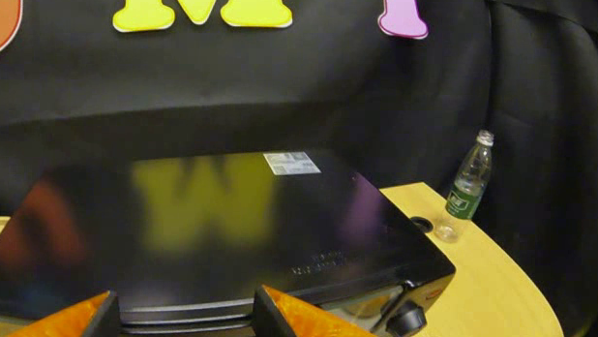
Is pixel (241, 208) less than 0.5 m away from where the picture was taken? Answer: Yes.
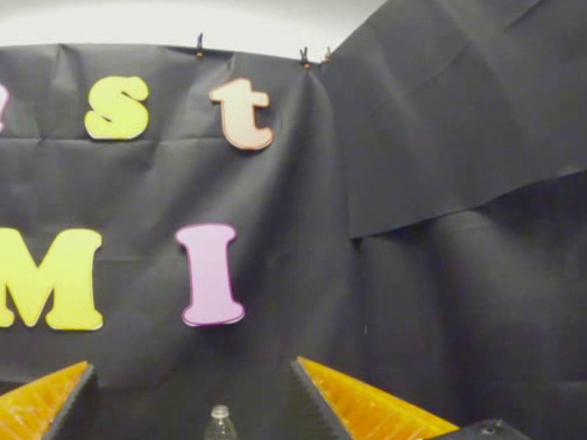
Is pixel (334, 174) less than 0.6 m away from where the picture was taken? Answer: No.
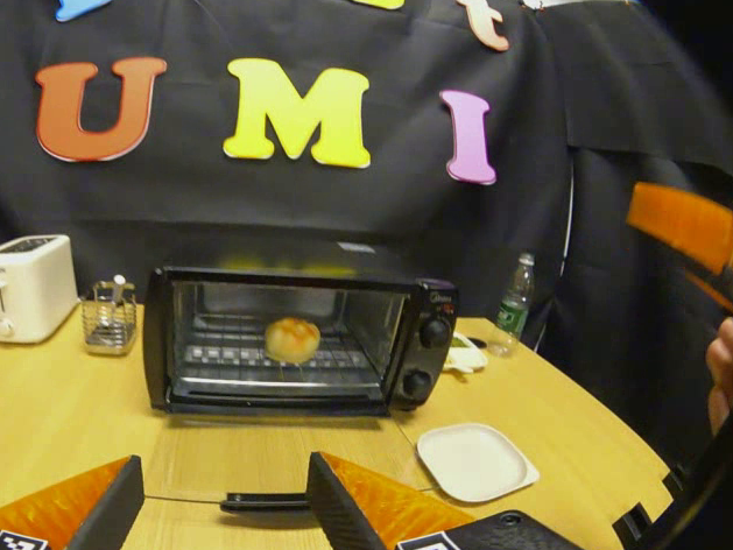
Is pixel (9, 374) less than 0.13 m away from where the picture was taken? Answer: No.
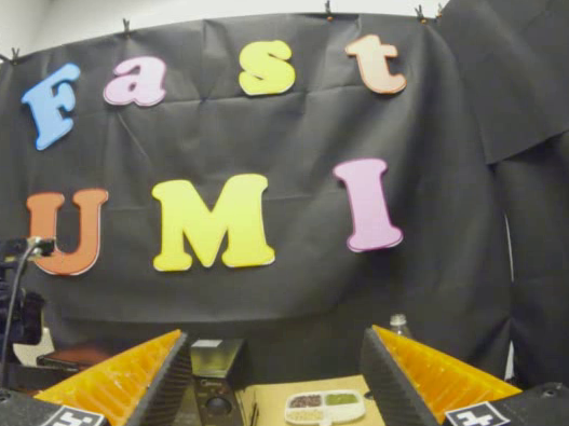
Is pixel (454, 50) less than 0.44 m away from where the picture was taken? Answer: No.
